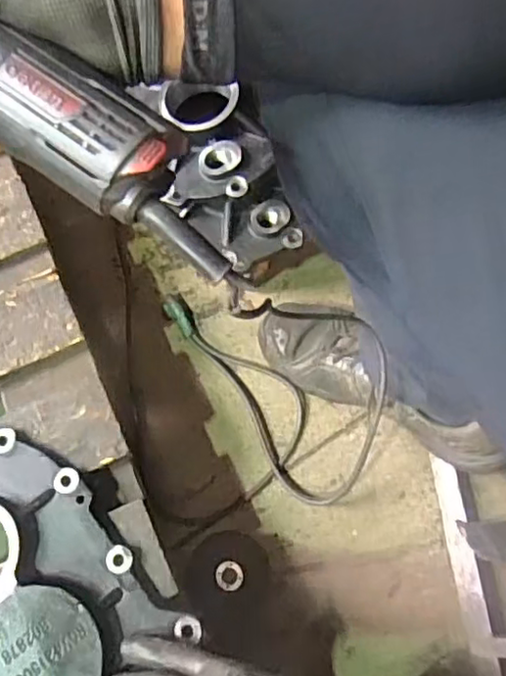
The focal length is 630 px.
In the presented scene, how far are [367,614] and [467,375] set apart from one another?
0.394m

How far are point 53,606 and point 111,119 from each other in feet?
1.374

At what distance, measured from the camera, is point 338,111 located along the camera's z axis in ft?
1.231

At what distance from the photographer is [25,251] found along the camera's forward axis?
0.668m

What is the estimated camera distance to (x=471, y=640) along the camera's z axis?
27.71 inches

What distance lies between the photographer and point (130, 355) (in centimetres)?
78.8

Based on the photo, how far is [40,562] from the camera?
572 millimetres

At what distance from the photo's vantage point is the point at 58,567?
0.571 meters

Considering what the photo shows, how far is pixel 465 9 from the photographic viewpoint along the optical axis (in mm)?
318

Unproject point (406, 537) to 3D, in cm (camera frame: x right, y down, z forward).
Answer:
(16.0, 21.1, 74.3)

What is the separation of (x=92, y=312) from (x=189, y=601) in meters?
0.351

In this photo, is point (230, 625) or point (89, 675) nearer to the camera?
point (89, 675)

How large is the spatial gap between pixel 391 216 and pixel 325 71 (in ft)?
0.335

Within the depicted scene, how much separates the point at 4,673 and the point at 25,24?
489 mm

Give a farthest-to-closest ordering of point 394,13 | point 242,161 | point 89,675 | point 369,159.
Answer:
point 242,161, point 89,675, point 369,159, point 394,13

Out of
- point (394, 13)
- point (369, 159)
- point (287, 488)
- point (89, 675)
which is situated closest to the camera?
point (394, 13)

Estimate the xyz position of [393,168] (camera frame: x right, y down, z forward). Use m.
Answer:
(0.082, -0.104, 0.385)

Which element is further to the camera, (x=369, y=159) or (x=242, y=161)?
(x=242, y=161)

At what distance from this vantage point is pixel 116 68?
1.031 ft

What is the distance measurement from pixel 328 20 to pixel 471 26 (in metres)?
0.071

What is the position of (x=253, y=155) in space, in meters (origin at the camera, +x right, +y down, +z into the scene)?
(-0.002, -0.200, 0.669)

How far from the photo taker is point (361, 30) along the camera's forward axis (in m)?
0.320
